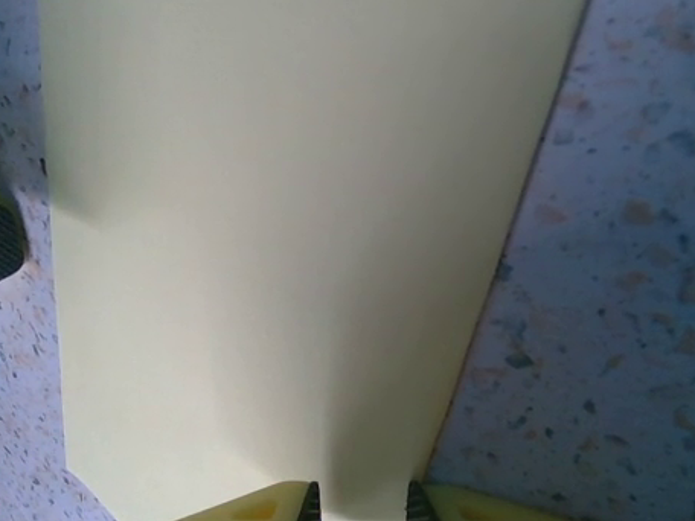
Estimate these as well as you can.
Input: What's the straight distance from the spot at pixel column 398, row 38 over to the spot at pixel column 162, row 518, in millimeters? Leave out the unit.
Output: 121
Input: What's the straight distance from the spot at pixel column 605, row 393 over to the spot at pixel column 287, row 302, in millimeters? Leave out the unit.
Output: 49
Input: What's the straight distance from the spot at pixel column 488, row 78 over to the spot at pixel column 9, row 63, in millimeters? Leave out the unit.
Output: 101
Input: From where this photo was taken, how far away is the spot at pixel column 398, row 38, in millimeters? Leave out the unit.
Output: 72
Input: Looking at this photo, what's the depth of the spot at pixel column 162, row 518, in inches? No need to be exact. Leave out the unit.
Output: 5
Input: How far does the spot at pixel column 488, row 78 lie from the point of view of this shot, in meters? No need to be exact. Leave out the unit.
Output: 0.07
